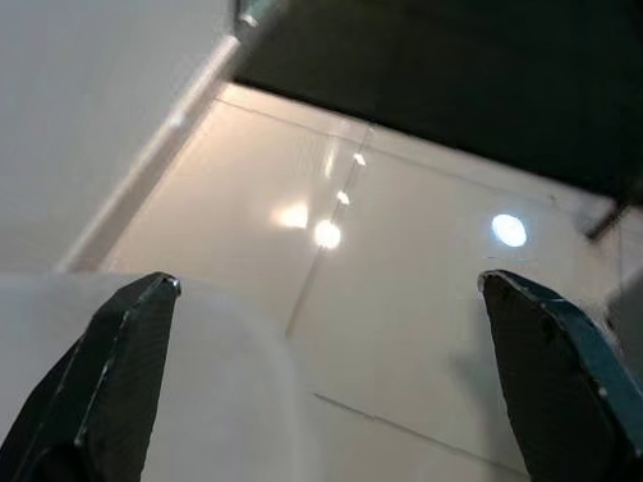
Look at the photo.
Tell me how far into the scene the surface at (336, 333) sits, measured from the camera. Depth: 35.4 in.
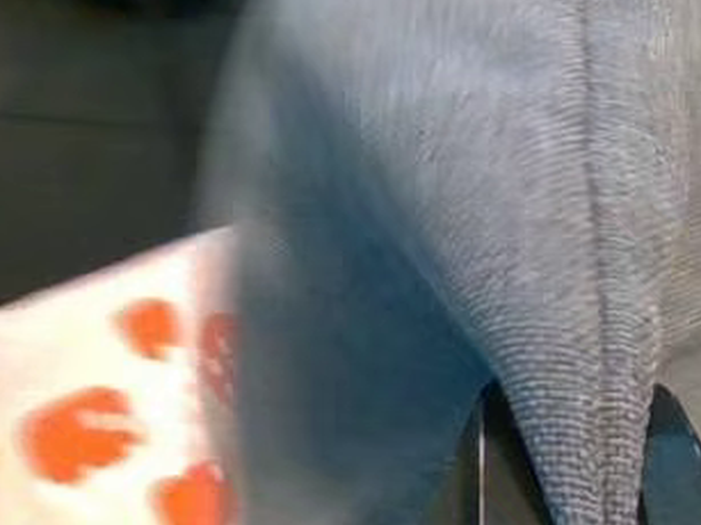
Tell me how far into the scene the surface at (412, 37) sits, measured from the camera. Depth: 4.9 in.
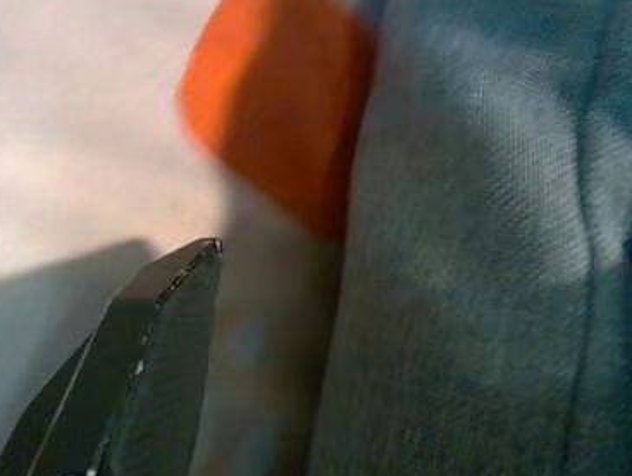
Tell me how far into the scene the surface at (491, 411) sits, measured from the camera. Depth: 3.9 in.
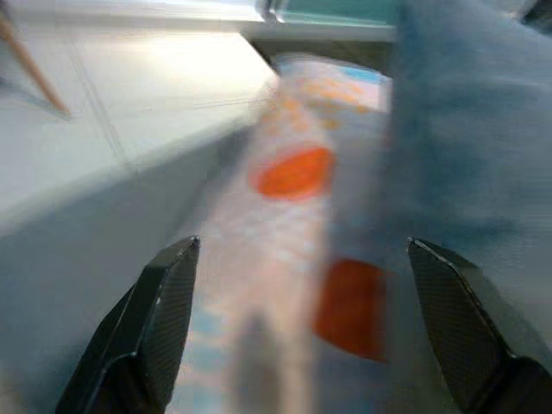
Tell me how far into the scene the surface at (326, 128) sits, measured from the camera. Depth: 11.3 in.
